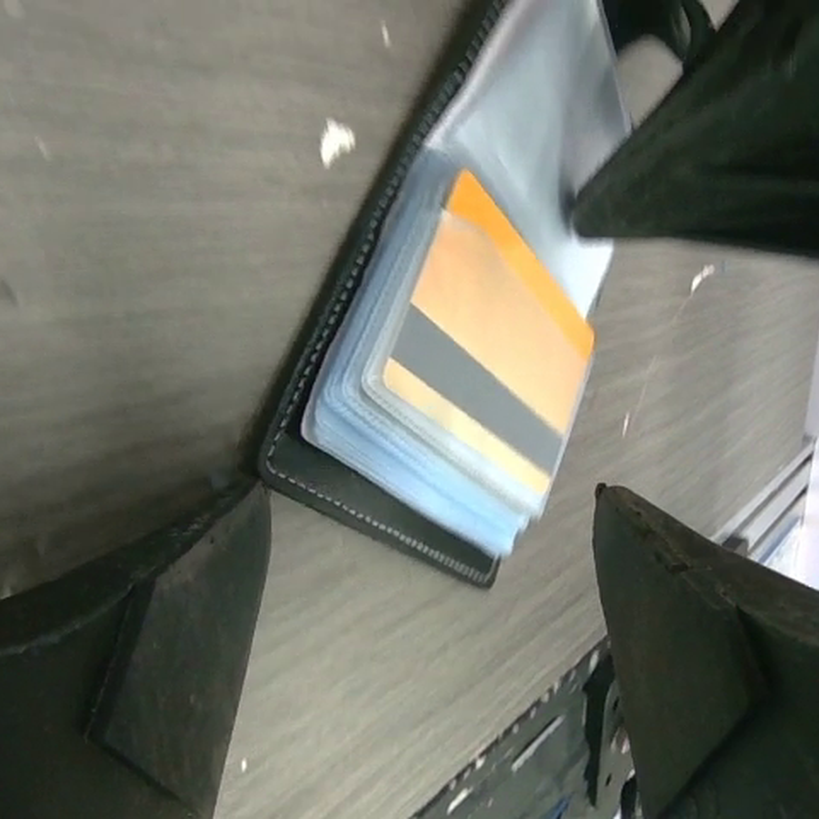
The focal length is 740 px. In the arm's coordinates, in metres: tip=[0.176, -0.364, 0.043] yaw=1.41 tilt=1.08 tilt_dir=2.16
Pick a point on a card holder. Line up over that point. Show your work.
Card holder: at (302, 473)
Spot straight below the gripper: (336, 479)
Error right in the image ≈ -0.009 m
Error up in the image ≈ 0.004 m
Image right, in the arm's axes = (cos(yaw), sin(yaw)) = (cos(1.41), sin(1.41)) = (0.160, 0.987)
Image up, in the arm's axes = (-sin(yaw), cos(yaw)) = (-0.987, 0.160)
Move = error right * image right + error up * image up = -0.009 * (0.160, 0.987) + 0.004 * (-0.987, 0.160) = (-0.005, -0.008) m
Goal = tip + move = (0.176, -0.364) + (-0.005, -0.008) = (0.171, -0.372) m
Length of the move = sqrt((-0.005)^2 + (-0.008)^2) = 0.009 m
Lined up already (within 0.02 m)? 0.009 < 0.02, so yes
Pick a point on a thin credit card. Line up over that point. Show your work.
Thin credit card: at (487, 365)
Spot straight below the gripper: (336, 479)
Error right in the image ≈ 0.042 m
Error up in the image ≈ 0.021 m
Image right, in the arm's axes = (cos(yaw), sin(yaw)) = (cos(1.41), sin(1.41)) = (0.160, 0.987)
Image up, in the arm's axes = (-sin(yaw), cos(yaw)) = (-0.987, 0.160)
Move = error right * image right + error up * image up = 0.042 * (0.160, 0.987) + 0.021 * (-0.987, 0.160) = (-0.014, 0.045) m
Goal = tip + move = (0.176, -0.364) + (-0.014, 0.045) = (0.162, -0.319) m
Length of the move = sqrt((-0.014)^2 + 0.045^2) = 0.047 m
Lined up already (within 0.02 m)? 0.047 >= 0.02, so no
